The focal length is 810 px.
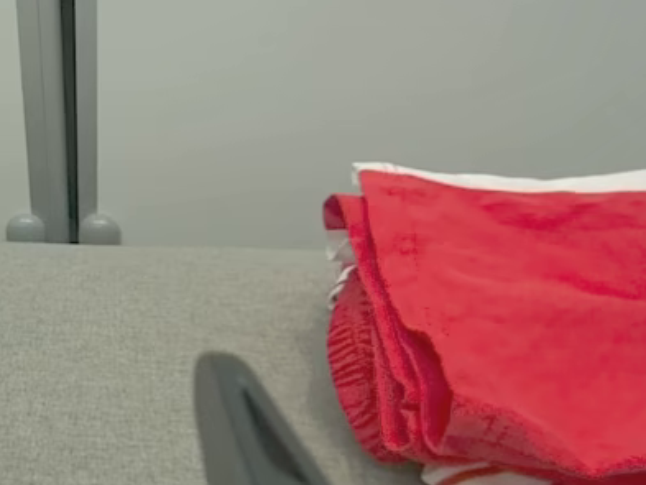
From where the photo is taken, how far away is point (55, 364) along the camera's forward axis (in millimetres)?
333

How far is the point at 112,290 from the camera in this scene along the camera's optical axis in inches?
15.82

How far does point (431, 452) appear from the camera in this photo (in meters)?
0.28

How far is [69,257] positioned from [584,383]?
261 millimetres

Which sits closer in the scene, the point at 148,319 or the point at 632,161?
the point at 148,319

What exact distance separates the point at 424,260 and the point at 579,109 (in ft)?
1.48

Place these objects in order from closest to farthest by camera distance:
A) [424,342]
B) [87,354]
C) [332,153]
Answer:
[424,342] → [87,354] → [332,153]

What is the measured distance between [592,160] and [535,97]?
7.5cm

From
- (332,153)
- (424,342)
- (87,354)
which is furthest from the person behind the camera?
(332,153)

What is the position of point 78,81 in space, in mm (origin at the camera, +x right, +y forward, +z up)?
(-200, 669, 139)

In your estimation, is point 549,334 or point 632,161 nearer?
point 549,334

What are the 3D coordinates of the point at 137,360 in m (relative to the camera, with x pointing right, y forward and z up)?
(-0.078, 0.346, -0.050)

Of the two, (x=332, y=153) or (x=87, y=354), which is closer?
(x=87, y=354)

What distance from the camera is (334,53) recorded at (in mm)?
687

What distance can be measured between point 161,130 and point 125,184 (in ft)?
0.20

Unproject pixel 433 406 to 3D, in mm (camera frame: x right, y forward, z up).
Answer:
(33, 273, -52)

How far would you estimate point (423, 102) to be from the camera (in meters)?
0.72

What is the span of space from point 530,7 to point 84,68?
33.7 cm

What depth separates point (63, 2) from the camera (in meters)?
0.65

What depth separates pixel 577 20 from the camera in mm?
702

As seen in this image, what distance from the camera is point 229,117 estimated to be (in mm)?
700

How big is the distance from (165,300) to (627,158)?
48.1 cm

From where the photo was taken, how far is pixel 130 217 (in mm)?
735
